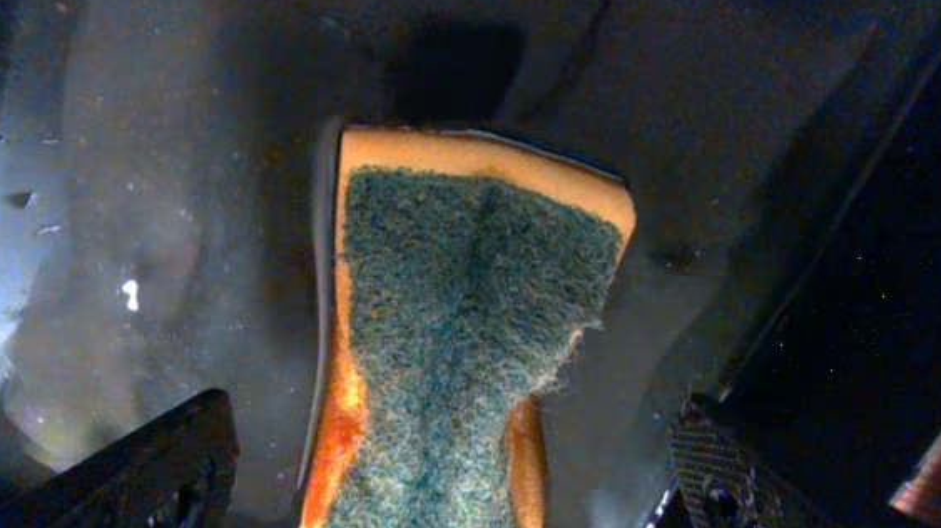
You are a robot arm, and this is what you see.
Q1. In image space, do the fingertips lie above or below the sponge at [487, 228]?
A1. In the photo, the fingertips are below the sponge at [487, 228].

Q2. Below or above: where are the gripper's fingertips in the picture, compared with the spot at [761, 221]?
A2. The gripper's fingertips appear below the spot at [761, 221] in the picture.

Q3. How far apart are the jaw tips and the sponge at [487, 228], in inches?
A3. It's 1.4 in.

